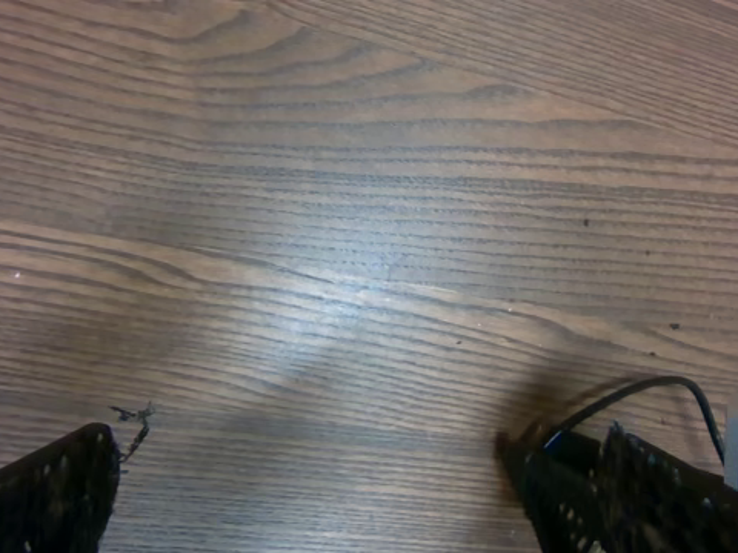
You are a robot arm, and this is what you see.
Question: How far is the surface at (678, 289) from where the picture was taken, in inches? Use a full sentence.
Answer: Relative to the camera, the surface at (678, 289) sits at a depth of 11.6 in.

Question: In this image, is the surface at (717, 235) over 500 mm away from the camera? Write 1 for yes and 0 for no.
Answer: 0

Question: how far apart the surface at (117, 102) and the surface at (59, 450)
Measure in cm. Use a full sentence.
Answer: The surface at (117, 102) and the surface at (59, 450) sit about 19.2 cm from each other.

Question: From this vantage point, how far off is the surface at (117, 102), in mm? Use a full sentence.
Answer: The estimated depth of the surface at (117, 102) from the camera is 225 mm.

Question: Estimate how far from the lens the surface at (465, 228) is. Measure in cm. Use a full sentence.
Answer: The camera sees the surface at (465, 228) at a depth of 26.3 cm.

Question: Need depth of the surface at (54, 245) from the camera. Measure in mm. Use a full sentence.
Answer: The surface at (54, 245) appears at a camera distance of 213 mm.

